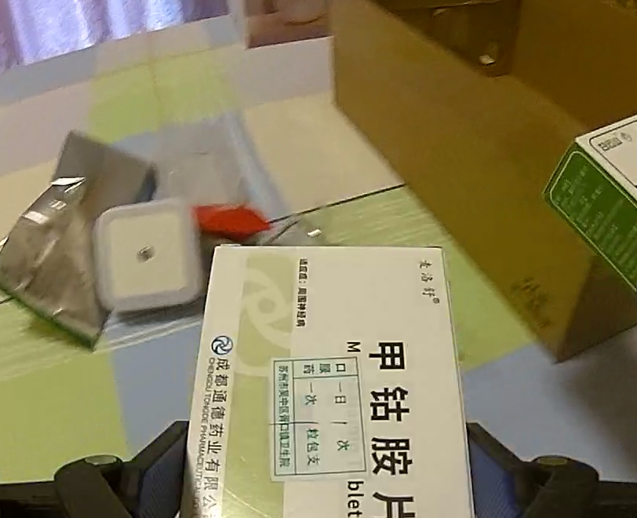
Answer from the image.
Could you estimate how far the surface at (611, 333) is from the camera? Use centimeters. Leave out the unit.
32.1

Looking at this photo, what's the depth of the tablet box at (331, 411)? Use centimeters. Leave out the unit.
14.0

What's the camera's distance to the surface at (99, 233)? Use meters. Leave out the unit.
0.346

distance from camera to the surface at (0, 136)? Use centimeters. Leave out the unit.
54.5

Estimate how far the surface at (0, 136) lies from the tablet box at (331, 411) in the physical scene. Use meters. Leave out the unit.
0.553

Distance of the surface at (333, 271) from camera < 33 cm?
Yes.

